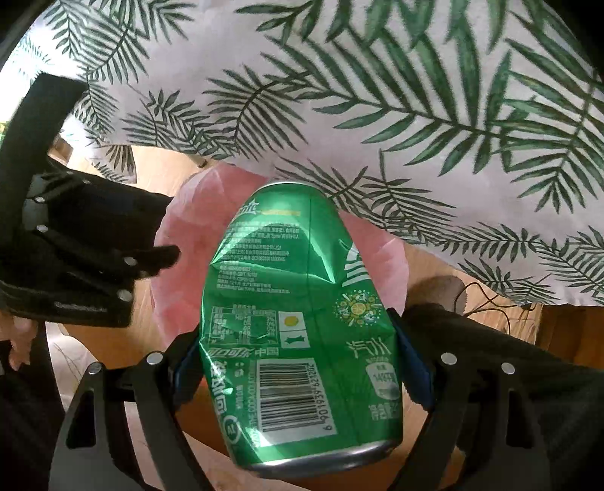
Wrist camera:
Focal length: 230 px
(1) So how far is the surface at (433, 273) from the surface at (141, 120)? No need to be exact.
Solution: ~0.61 m
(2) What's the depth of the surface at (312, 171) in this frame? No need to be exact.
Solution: ~0.18 m
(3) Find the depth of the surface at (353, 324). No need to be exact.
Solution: ~0.09 m
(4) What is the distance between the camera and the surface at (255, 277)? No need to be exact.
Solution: ~0.11 m
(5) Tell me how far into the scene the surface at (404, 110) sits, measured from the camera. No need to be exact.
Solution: ~0.08 m
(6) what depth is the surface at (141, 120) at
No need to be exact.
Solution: ~0.18 m
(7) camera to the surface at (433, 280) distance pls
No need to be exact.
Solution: ~0.48 m
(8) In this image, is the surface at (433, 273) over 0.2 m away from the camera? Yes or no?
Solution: yes
